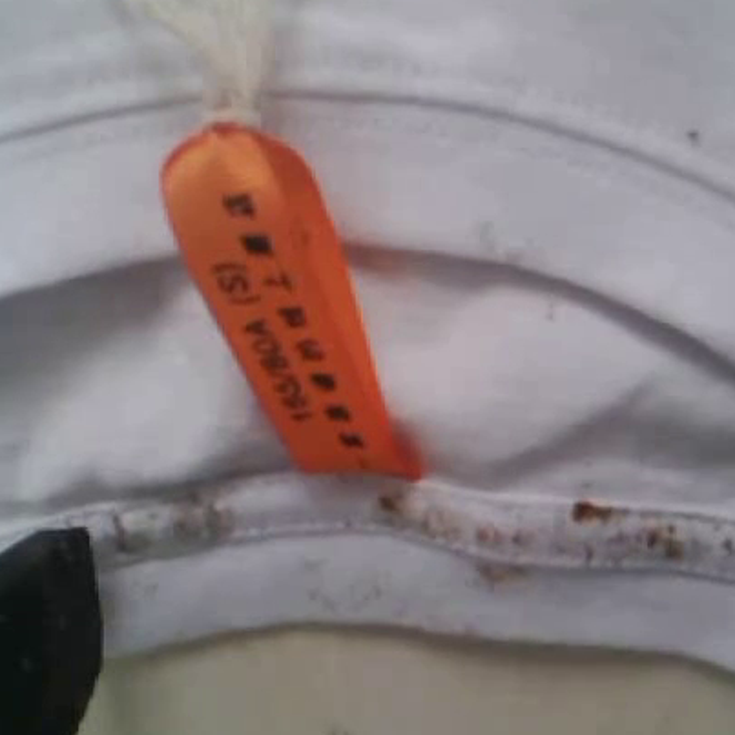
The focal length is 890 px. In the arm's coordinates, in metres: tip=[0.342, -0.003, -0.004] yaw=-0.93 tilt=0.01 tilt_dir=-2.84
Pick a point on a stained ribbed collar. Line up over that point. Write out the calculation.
Stained ribbed collar: pixel (469, 542)
Going straight down, the gripper lands at: (459, 550)
Offset right in the picture ≈ 0.001 m
Offset up in the picture ≈ 0.002 m
Picture right, in the arm's axes = (cos(yaw), sin(yaw)) = (cos(-0.93), sin(-0.93)) = (0.598, -0.802)
Picture up, in the arm's axes = (-sin(yaw), cos(yaw)) = (0.802, 0.598)
Move = offset right × picture right + offset up × picture up = 0.001 × (0.598, -0.802) + 0.002 × (0.802, 0.598) = (0.002, 0.000) m
Target = tip + move = (0.342, -0.003) + (0.002, 0.000) = (0.344, -0.003) m
Length of the move = √(0.002² + 0.000²) = 0.002 m
Lined up already (within 0.02 m)? 0.002 < 0.02, so yes
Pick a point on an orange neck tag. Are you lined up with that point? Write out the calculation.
Orange neck tag: pixel (278, 307)
Going straight down, the gripper lands at: (459, 550)
Offset right in the picture ≈ -0.023 m
Offset up in the picture ≈ 0.040 m
Picture right, in the arm's axes = (cos(yaw), sin(yaw)) = (cos(-0.93), sin(-0.93)) = (0.598, -0.802)
Picture up, in the arm's axes = (-sin(yaw), cos(yaw)) = (0.802, 0.598)
Move = offset right × picture right + offset up × picture up = -0.023 × (0.598, -0.802) + 0.040 × (0.802, 0.598) = (0.018, 0.042) m
Target = tip + move = (0.342, -0.003) + (0.018, 0.042) = (0.360, 0.039) m
Length of the move = √(0.018² + 0.042²) = 0.046 m
Lined up (within 0.02 m)? 0.046 ≥ 0.02, so no
